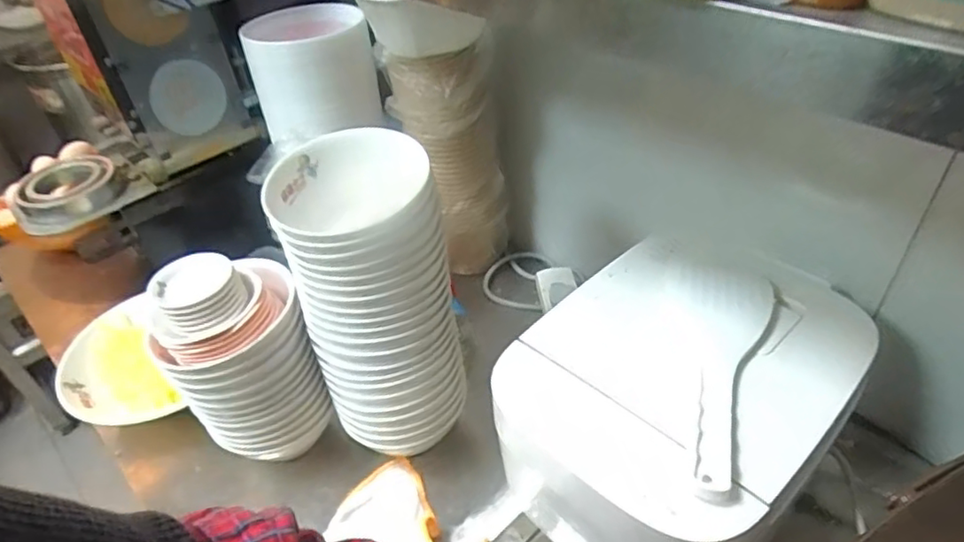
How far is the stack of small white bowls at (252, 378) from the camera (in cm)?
61.8
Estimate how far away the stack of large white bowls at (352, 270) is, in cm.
60.1
